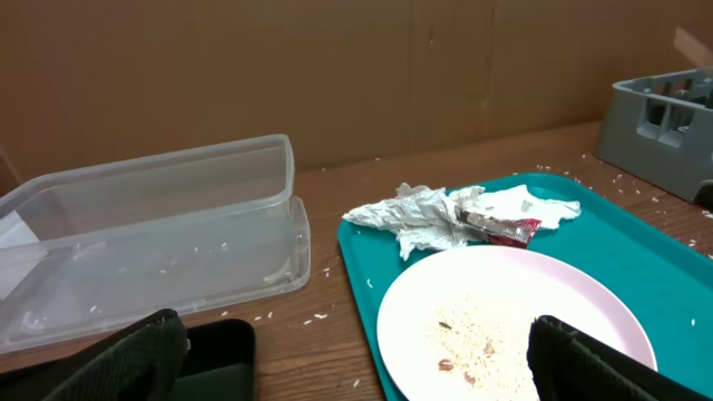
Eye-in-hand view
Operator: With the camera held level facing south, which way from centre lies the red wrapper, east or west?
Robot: west
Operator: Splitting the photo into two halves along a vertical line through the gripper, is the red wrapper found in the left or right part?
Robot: right
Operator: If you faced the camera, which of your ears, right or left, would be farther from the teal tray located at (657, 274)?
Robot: right
